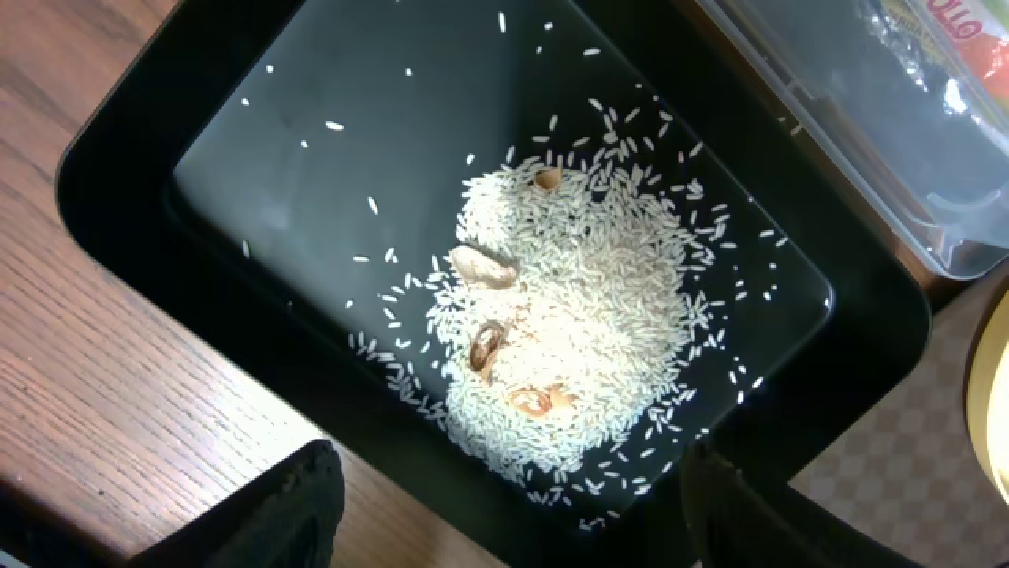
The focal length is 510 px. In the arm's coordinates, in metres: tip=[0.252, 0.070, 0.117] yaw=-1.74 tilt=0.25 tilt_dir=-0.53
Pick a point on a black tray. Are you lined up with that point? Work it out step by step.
Black tray: pixel (260, 306)
Going straight down, the gripper lands at: (480, 301)
Gap right in the image ≈ -0.090 m
Gap up in the image ≈ -0.001 m
Image right, in the arm's axes = (cos(yaw), sin(yaw)) = (cos(-1.74), sin(-1.74)) = (-0.168, -0.986)
Image up, in the arm's axes = (-sin(yaw), cos(yaw)) = (0.986, -0.168)
Move = gap right × image right + gap up × image up = -0.090 × (-0.168, -0.986) + (-0.001) × (0.986, -0.168) = (0.014, 0.089) m
New position = tip + move = (0.252, 0.070) + (0.014, 0.089) = (0.266, 0.159) m
Distance to move = √(0.014² + 0.089²) = 0.090 m
Lined up (within 0.02 m)? 0.090 ≥ 0.02, so no
